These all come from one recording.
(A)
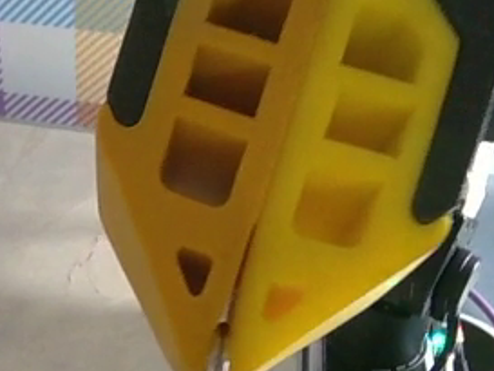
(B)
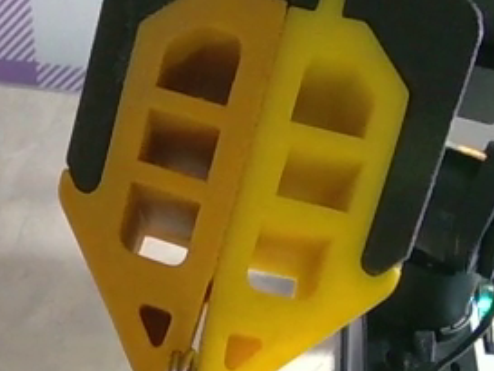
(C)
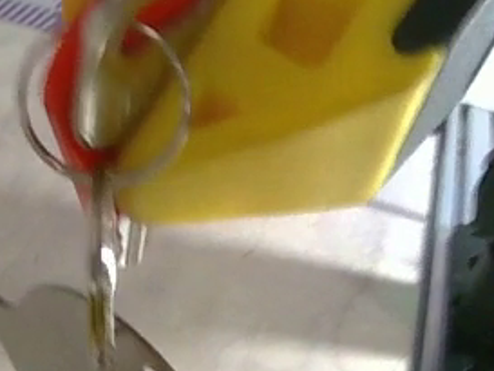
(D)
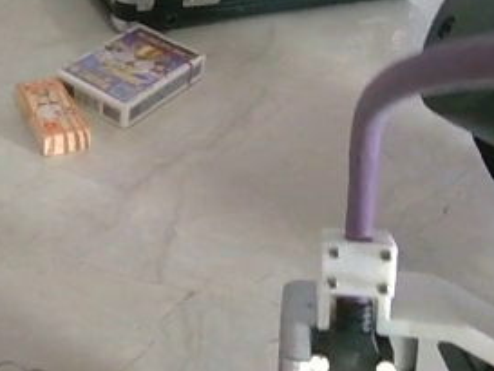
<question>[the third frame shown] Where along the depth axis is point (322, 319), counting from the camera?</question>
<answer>46.7 centimeters or so.</answer>
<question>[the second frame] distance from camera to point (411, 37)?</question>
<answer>Its depth is about 10.0 centimeters.</answer>
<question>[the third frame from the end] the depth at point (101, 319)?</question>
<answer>Depth: 48.5 centimeters.</answer>
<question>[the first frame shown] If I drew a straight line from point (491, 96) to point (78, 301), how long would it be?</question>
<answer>47.4 centimeters or so.</answer>
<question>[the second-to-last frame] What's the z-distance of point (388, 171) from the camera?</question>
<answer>About 9.4 centimeters.</answer>
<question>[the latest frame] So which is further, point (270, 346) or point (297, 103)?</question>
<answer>I'd go with point (297, 103).</answer>
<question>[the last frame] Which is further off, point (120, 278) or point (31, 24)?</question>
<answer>My answer is point (31, 24).</answer>
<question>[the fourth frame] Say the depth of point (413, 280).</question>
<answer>Roughly 23.5 centimeters.</answer>
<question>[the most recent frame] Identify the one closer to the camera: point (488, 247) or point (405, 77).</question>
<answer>It looks like point (405, 77) is nearer.</answer>
